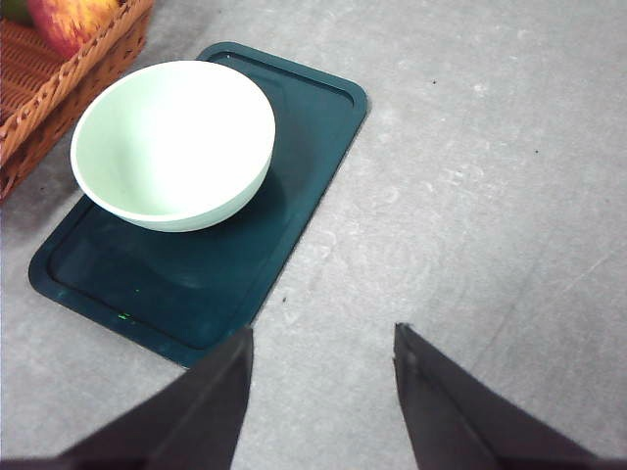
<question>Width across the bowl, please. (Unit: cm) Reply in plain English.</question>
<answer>The bowl is approximately 12.7 centimetres in width.</answer>
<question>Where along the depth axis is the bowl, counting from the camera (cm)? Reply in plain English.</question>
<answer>In this image, the depth of the bowl is roughly 34.3 centimetres.</answer>
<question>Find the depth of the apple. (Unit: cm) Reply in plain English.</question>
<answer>The range from the camera to the apple is 34.5 centimetres.</answer>
